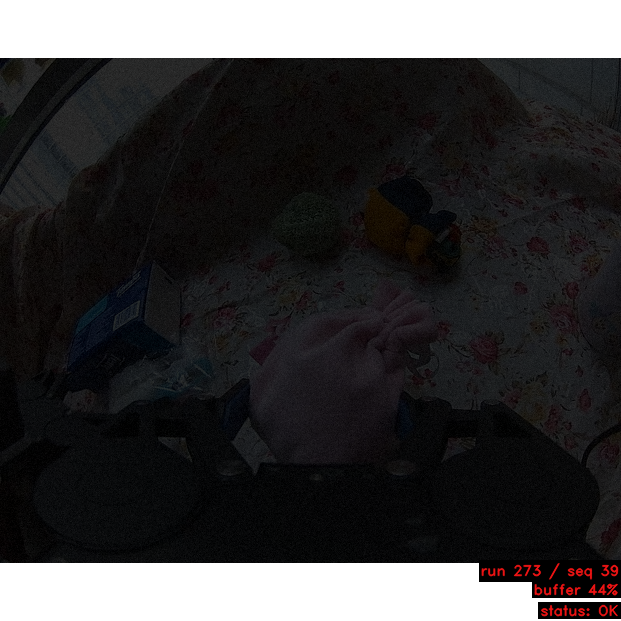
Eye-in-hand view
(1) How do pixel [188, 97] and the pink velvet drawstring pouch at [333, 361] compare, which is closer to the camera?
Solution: the pink velvet drawstring pouch at [333, 361]
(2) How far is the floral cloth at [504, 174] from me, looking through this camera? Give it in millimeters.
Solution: 253 millimetres
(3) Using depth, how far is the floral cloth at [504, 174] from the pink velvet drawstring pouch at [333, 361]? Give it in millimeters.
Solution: 311 millimetres
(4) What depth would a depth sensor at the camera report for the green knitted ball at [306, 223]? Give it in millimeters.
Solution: 247 millimetres
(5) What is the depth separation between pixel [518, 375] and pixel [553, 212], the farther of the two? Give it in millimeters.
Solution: 51 millimetres
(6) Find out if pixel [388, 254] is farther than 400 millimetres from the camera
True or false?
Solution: false
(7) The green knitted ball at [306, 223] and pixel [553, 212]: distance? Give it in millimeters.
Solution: 261 millimetres
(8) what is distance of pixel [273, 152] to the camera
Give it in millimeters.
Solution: 277 millimetres
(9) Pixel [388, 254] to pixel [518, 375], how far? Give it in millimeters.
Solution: 155 millimetres
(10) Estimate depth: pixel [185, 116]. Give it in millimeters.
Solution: 246 millimetres
